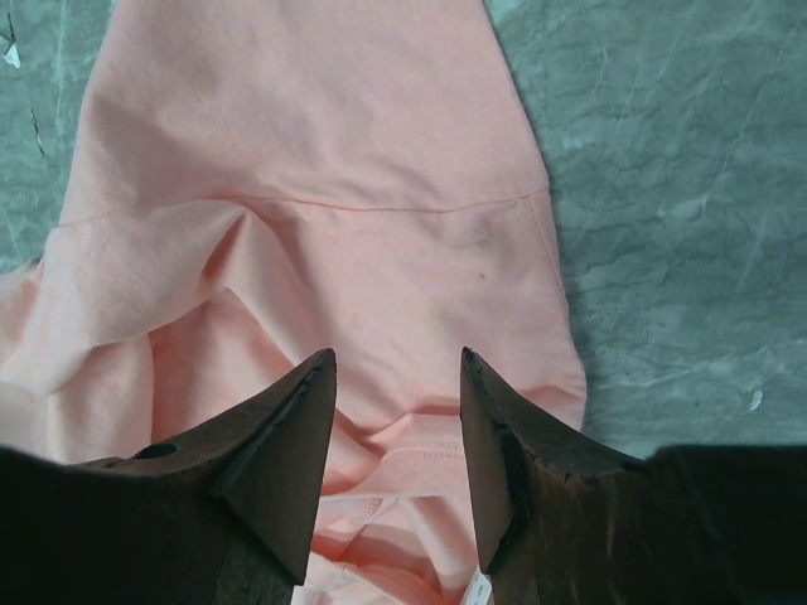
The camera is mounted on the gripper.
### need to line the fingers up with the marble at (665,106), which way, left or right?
Right.

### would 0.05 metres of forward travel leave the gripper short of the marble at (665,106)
Yep.

